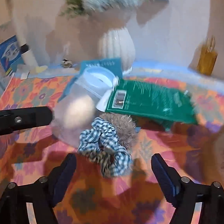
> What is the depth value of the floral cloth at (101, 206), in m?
approx. 0.105 m
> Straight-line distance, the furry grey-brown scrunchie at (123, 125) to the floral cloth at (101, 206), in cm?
approx. 9.8 cm
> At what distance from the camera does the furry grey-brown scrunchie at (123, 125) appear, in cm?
approx. 13.7 cm
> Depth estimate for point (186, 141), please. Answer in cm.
approx. 14.7 cm
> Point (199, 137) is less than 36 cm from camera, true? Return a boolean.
true
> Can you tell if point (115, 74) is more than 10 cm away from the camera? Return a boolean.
true
